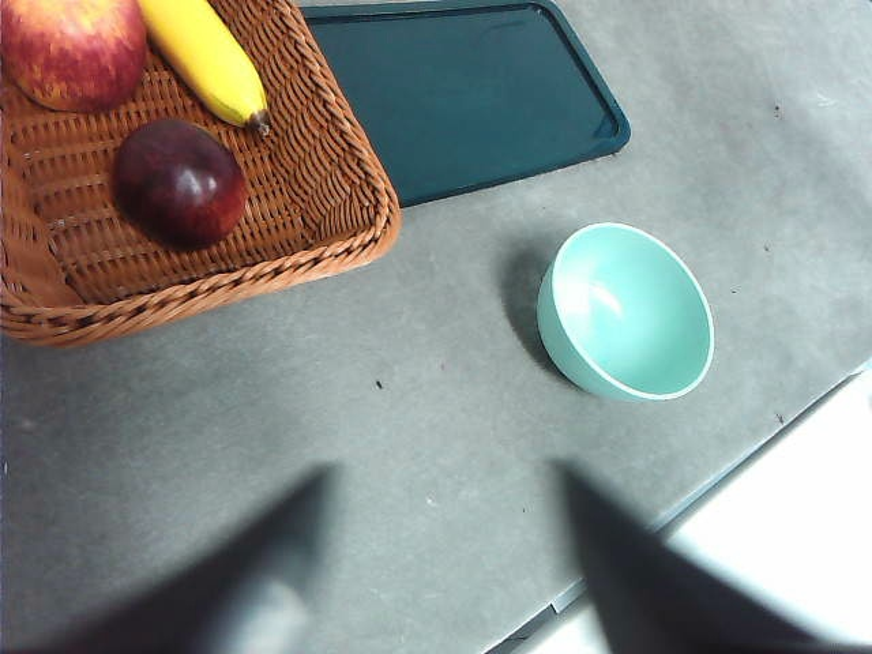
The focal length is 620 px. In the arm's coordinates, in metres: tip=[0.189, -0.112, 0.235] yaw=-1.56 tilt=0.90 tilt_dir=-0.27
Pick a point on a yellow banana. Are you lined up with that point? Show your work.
Yellow banana: at (206, 56)
Where the gripper would land if lowered straight down: (301, 587)
Gap right in the image ≈ -0.089 m
Gap up in the image ≈ 0.261 m
Image right, in the arm's axes = (cos(yaw), sin(yaw)) = (cos(-1.56), sin(-1.56)) = (0.011, -1.000)
Image up, in the arm's axes = (-sin(yaw), cos(yaw)) = (1.000, 0.011)
Move = gap right × image right + gap up × image up = -0.089 × (0.011, -1.000) + 0.261 × (1.000, 0.011) = (0.260, 0.092) m
New position = tip + move = (0.189, -0.112) + (0.260, 0.092) = (0.449, -0.020) m
Distance to move = √(0.260² + 0.092²) = 0.276 m
Lined up (within 0.02 m)? 0.276 ≥ 0.02, so no
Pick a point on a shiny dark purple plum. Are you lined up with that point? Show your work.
Shiny dark purple plum: at (179, 181)
Where the gripper would land if lowered straight down: (301, 587)
Gap right in the image ≈ -0.085 m
Gap up in the image ≈ 0.166 m
Image right, in the arm's axes = (cos(yaw), sin(yaw)) = (cos(-1.56), sin(-1.56)) = (0.011, -1.000)
Image up, in the arm's axes = (-sin(yaw), cos(yaw)) = (1.000, 0.011)
Move = gap right × image right + gap up × image up = -0.085 × (0.011, -1.000) + 0.166 × (1.000, 0.011) = (0.165, 0.087) m
New position = tip + move = (0.189, -0.112) + (0.165, 0.087) = (0.354, -0.025) m
Distance to move = √(0.165² + 0.087²) = 0.187 m
Lined up (within 0.02 m)? 0.187 ≥ 0.02, so no
